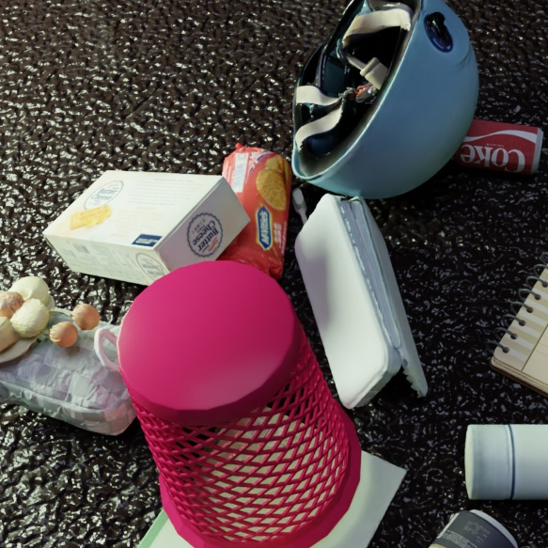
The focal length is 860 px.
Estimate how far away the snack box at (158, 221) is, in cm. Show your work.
Endpoints: (48, 226), (238, 235)
Actual size ≈ 19.0 cm
Apparent size = √((238 - 48)² + (235 - 226)²) = 190 px
Depth = focal length × actual size / apparent size = 860 × 19.0 / 190 = 86.0 cm
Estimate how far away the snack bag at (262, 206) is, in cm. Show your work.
Endpoints: (258, 147), (251, 266)
Actual size ≈ 12.5 cm
Apparent size = √((258 - 251)² + (266 - 147)²) = 119 px
Depth = focal length × actual size / apparent size = 860 × 12.5 / 119 = 90.3 cm
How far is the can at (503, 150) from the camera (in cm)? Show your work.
Endpoints: (461, 143), (540, 154)
Actual size ≈ 9.0 cm
Apparent size = √((540 - 461)² + (154 - 143)²) = 80 px
Depth = focal length × actual size / apparent size = 860 × 9.0 / 80 = 96.8 cm
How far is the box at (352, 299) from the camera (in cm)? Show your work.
Endpoints: (298, 189), (363, 405)
Actual size ≈ 22.1 cm
Apparent size = √((363 - 298)² + (405 - 189)²) = 226 px
Depth = focal length × actual size / apparent size = 860 × 22.1 / 226 = 84.1 cm
